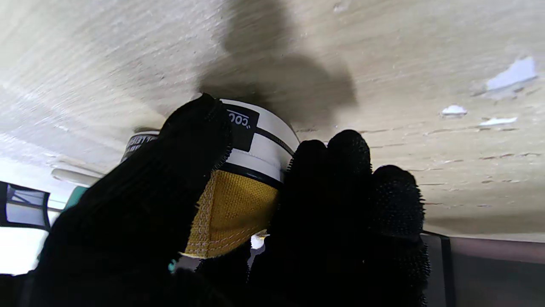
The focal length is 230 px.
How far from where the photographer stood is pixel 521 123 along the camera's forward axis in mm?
111

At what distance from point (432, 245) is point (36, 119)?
1.907 feet

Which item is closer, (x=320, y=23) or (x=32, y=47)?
(x=320, y=23)

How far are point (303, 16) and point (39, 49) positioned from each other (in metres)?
0.128

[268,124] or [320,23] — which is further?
[268,124]

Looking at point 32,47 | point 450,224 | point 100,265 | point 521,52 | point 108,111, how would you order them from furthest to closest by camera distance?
point 450,224, point 108,111, point 32,47, point 521,52, point 100,265

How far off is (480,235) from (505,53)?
1.345 ft

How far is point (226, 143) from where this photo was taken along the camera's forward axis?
0.092 m

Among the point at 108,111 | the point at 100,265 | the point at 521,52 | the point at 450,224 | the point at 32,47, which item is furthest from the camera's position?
the point at 450,224

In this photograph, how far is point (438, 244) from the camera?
416mm

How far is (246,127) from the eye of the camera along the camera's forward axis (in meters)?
0.117

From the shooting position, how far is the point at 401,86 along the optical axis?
101 mm

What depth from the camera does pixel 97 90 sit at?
14.1 cm

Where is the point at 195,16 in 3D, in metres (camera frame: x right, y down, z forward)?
(-0.027, -0.049, 0.084)

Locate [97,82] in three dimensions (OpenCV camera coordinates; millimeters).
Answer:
(-101, -41, 133)

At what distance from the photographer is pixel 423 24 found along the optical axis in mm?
74

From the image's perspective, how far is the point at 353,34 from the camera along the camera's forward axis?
3.21 inches

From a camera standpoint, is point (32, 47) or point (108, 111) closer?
point (32, 47)

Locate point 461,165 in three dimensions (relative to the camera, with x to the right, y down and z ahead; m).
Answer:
(0.126, 0.008, 0.158)

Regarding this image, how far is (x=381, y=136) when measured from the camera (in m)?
0.140

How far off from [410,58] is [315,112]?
0.051 meters

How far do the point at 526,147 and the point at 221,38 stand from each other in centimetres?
16.7

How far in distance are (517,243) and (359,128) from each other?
431 mm
